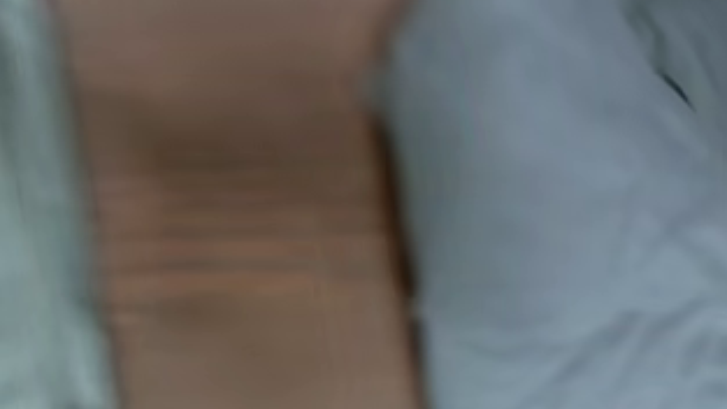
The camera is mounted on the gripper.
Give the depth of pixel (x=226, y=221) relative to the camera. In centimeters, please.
The camera is 34.7 cm from pixel (x=226, y=221).
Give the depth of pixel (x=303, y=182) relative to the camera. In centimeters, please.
The camera is 35.7 cm from pixel (x=303, y=182).
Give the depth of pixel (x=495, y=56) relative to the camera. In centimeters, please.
The camera is 39.0 cm from pixel (x=495, y=56).
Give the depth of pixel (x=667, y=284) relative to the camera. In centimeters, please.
The camera is 35.9 cm from pixel (x=667, y=284).
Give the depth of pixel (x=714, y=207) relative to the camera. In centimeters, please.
The camera is 37.4 cm from pixel (x=714, y=207).
